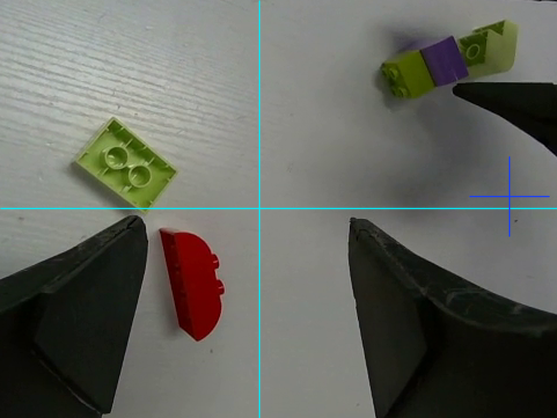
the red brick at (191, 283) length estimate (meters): 0.061
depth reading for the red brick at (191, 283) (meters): 0.255
